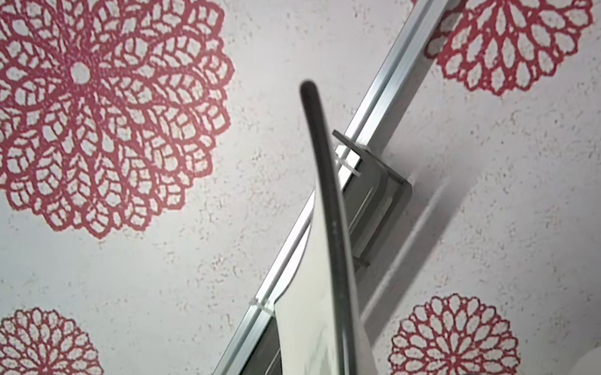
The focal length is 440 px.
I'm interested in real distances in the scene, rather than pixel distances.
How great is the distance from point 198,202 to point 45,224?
209mm

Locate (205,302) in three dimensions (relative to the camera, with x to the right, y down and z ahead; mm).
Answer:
(-120, 146, 599)

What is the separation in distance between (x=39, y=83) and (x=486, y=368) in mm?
657

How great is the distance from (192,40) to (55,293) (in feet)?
1.205

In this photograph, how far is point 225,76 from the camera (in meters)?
0.567

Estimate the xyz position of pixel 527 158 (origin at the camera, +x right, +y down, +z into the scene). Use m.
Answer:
(0.273, -0.032, 0.501)

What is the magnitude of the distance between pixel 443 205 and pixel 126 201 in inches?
15.89

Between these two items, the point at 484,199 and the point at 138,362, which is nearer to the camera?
the point at 484,199

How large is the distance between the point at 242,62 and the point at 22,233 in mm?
364

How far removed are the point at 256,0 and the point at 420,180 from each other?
0.901ft

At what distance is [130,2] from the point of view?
1.916ft

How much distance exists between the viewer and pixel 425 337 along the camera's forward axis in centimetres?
54.5

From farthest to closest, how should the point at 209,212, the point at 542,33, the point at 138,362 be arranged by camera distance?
the point at 138,362 → the point at 209,212 → the point at 542,33

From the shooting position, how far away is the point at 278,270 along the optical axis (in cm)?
54.1

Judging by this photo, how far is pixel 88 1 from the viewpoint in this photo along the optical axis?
59.5 centimetres

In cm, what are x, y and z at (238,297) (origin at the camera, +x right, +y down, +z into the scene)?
(-7.7, 13.7, 58.9)

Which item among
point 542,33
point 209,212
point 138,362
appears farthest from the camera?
point 138,362

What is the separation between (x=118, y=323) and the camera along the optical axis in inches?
24.68

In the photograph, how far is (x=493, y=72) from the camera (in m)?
0.502

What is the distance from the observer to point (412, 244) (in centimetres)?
53.8

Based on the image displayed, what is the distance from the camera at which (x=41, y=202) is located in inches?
24.88

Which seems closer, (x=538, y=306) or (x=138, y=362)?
(x=538, y=306)

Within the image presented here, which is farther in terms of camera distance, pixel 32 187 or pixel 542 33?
pixel 32 187
